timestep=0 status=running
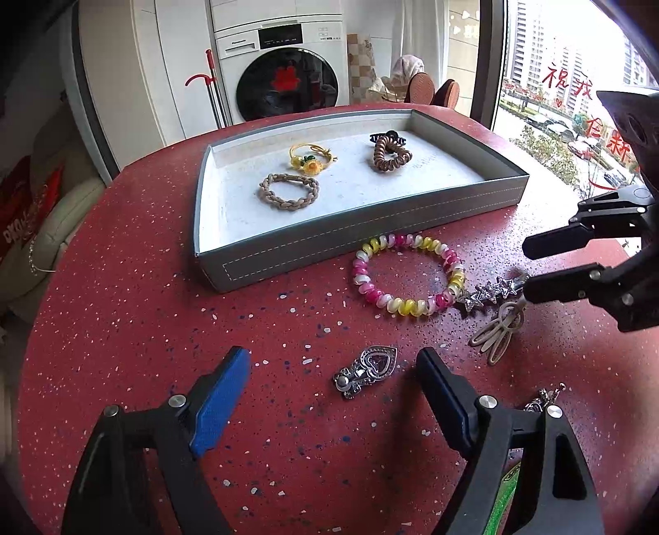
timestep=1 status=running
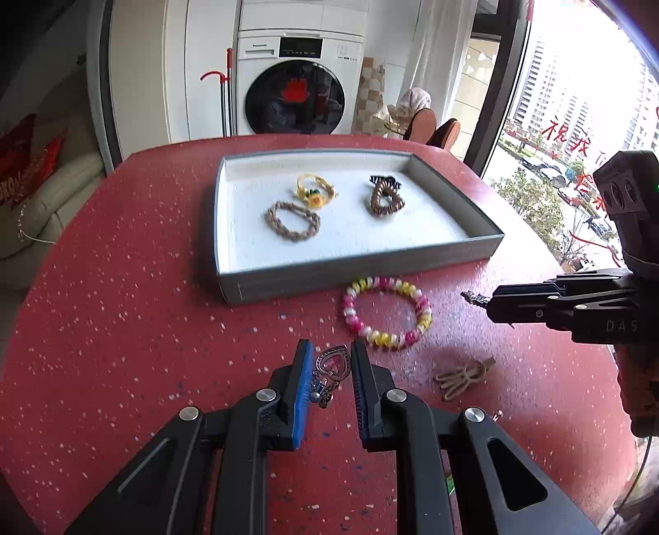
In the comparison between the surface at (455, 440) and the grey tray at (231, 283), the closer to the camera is the surface at (455, 440).
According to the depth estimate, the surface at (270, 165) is 30.6cm from the camera.
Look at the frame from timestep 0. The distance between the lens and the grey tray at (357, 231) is 15.6cm.
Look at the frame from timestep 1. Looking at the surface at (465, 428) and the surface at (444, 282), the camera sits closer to the surface at (465, 428).
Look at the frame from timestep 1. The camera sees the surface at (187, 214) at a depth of 25.3cm.
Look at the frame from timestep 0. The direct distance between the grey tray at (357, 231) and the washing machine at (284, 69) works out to 121.0cm.
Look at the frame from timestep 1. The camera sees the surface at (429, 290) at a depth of 21.8cm.
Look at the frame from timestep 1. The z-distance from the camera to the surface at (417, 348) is 17.8cm.
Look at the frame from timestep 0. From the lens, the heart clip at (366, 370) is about 11.5cm away.
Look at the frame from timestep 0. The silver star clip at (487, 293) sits 14.0cm from the camera.
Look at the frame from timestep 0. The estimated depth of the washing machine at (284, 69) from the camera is 86.0cm.
